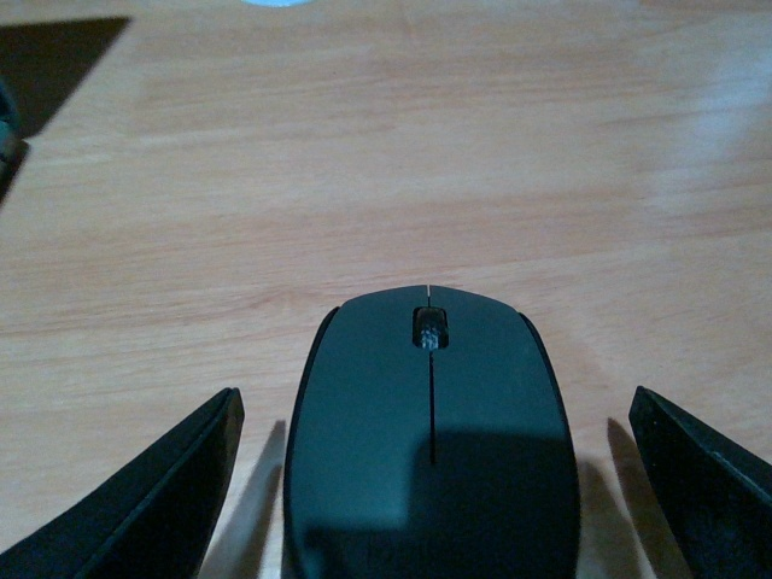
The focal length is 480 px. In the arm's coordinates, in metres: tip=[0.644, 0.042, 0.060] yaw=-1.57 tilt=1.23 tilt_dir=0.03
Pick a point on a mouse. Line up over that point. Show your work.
Mouse: at (430, 442)
Going straight down, the gripper lands at: (424, 403)
Offset right in the image: about 0.001 m
Offset up in the image: about -0.011 m
Image right, in the arm's axes = (cos(yaw), sin(yaw)) = (cos(-1.57), sin(-1.57)) = (0.001, -1.000)
Image up, in the arm's axes = (-sin(yaw), cos(yaw)) = (1.000, 0.001)
Move = offset right * image right + offset up * image up = 0.001 * (0.001, -1.000) + (-0.011) * (1.000, 0.001) = (-0.011, -0.001) m
Goal = tip + move = (0.644, 0.042) + (-0.011, -0.001) = (0.633, 0.041) m
Length of the move = sqrt((-0.011)^2 + (-0.001)^2) = 0.011 m
Lined up already (within 0.02 m)? 0.011 < 0.02, so yes
